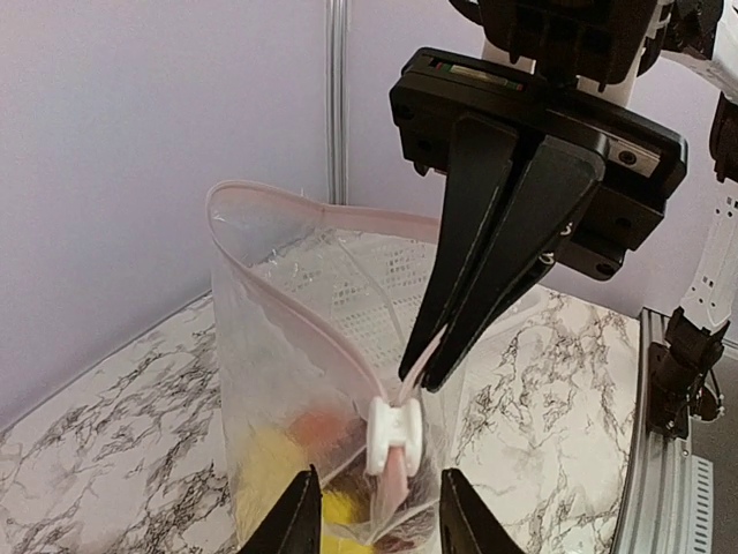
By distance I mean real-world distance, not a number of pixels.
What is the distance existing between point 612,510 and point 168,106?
0.801 meters

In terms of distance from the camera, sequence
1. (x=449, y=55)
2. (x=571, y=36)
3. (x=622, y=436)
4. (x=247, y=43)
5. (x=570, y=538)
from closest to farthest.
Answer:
(x=571, y=36), (x=449, y=55), (x=570, y=538), (x=622, y=436), (x=247, y=43)

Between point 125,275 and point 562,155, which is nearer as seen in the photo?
point 562,155

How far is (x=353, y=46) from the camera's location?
2.408 feet

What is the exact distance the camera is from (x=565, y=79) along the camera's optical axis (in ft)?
0.329

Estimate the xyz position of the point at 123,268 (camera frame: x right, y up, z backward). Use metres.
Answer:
(-0.394, 0.026, -0.522)

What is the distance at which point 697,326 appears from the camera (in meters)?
0.374

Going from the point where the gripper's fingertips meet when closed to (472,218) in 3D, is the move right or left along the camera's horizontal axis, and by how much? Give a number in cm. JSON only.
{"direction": "right", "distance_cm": 2.5}

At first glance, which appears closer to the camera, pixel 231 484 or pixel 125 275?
pixel 231 484

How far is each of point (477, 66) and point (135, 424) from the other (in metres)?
0.520

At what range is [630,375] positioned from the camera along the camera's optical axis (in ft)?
1.643

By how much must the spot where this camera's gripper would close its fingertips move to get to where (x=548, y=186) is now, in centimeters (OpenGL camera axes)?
(4.5, 7.9, -0.2)

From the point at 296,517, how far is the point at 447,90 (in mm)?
122

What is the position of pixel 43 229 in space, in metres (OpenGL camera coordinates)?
(-0.450, 0.075, -0.389)

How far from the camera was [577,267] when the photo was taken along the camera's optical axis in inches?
5.78

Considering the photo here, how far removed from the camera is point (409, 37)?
0.659 meters

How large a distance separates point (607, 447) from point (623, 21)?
493 mm

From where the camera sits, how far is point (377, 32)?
68.9cm

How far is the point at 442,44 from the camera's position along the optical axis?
63.3cm

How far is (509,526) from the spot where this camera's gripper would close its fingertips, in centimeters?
33.2

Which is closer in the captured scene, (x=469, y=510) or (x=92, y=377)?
(x=469, y=510)

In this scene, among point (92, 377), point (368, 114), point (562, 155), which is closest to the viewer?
point (562, 155)

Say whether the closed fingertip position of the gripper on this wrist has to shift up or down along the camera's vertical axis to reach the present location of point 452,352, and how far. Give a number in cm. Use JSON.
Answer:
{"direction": "up", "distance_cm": 3.5}

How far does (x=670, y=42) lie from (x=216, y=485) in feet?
1.701

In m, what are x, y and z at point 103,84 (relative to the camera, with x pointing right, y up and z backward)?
(-0.376, 0.275, -0.396)

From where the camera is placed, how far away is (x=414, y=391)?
4.13 inches

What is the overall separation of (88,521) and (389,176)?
81.6 cm
